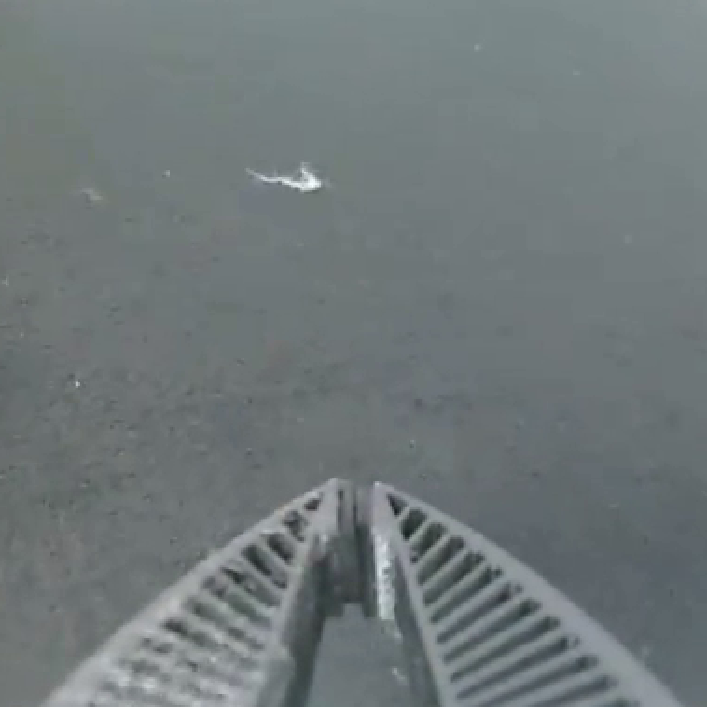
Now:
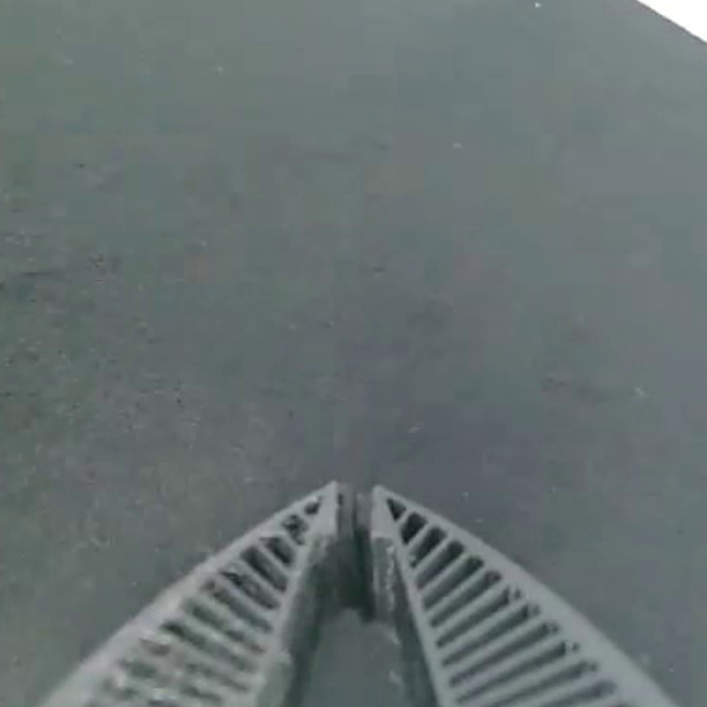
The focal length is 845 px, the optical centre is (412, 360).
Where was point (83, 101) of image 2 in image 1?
[507, 255]
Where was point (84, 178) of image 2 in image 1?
[500, 324]
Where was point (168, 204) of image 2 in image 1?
[570, 363]
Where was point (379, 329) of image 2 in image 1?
out of view
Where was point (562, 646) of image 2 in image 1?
on the gripper
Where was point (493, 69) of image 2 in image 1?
out of view
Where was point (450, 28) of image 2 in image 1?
out of view
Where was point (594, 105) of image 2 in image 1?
out of view
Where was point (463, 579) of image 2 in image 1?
on the gripper
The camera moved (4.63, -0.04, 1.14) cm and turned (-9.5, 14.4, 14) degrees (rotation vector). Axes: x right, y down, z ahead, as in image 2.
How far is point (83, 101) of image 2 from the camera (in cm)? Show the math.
Match in image 1: (507, 255)
Lens distortion: small
Corrected for the turn = (507, 255) rotated by (9.5, -14.4, -14) degrees = (247, 113)
Disparity in x = 247 - 83 = 164 px
Pixels from centre = 247 - 412 = -165 px
Depth = (focal length * move right - pixels from centre * move ahead) / disparity = (845 * 4.63 - (-165) * 1.14) / 164 = (3912.35 - (-188.1)) / 164 = 4100.45 / 164 = 25.0 cm
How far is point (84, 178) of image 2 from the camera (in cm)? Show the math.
Match in image 1: (500, 324)
Lens distortion: small
Corrected for the turn = (500, 324) rotated by (9.5, -14.4, -14) degrees = (258, 187)
Disparity in x = 258 - 84 = 174 px
Pixels from centre = 258 - 412 = -154 px
Depth = (focal length * move right - pixels from centre * move ahead) / disparity = (845 * 4.63 - (-154) * 1.14) / 174 = (3912.35 - (-175.56)) / 174 = 4087.91 / 174 = 23.5 cm
